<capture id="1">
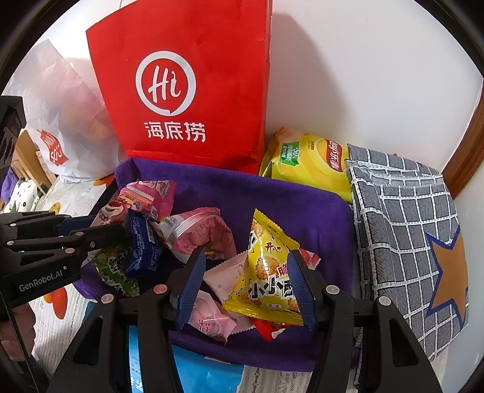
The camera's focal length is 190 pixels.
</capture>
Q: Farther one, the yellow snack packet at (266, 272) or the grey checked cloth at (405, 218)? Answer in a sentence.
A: The grey checked cloth is farther.
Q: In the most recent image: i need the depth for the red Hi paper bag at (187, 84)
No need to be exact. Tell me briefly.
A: Close to 16 cm.
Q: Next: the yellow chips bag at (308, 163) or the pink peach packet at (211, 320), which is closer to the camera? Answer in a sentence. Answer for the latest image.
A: That's the pink peach packet.
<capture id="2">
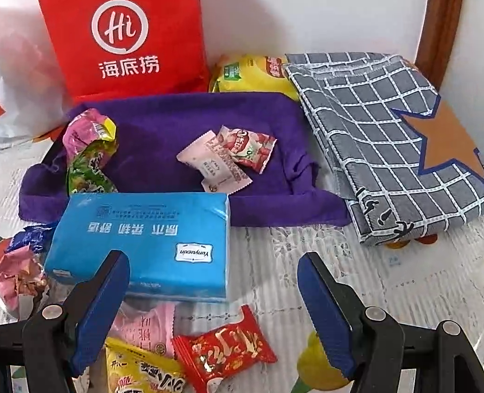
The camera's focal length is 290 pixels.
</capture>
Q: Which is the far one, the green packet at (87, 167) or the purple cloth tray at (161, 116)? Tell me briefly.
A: The purple cloth tray, I'd say.
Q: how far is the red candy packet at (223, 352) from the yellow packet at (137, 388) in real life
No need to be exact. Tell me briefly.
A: 7 cm
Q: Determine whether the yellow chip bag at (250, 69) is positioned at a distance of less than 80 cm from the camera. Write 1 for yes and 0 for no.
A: 1
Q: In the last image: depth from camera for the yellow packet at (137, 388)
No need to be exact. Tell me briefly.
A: Around 14 cm.
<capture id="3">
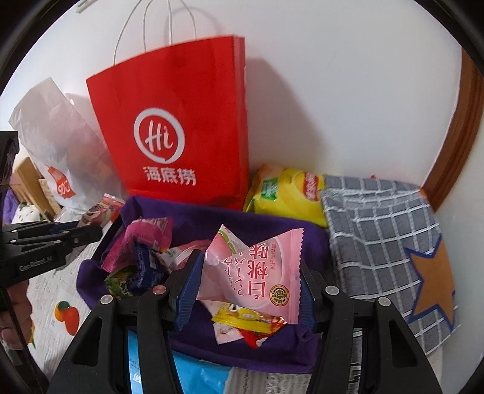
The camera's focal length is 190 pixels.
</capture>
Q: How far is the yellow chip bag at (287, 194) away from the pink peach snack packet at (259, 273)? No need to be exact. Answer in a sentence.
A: They're about 22 cm apart.
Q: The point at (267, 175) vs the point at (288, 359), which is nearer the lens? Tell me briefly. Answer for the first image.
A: The point at (288, 359), I think.
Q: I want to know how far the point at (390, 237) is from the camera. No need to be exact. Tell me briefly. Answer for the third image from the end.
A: 18 cm or so.
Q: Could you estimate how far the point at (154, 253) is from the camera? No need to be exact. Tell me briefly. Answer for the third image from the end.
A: Estimated at 15 cm.
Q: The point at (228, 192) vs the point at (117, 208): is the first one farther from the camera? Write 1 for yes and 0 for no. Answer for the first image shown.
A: 1
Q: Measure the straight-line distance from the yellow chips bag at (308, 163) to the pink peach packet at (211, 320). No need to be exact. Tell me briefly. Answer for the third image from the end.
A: 23 cm
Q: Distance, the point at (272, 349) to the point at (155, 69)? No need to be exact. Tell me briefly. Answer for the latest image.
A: About 34 cm apart.
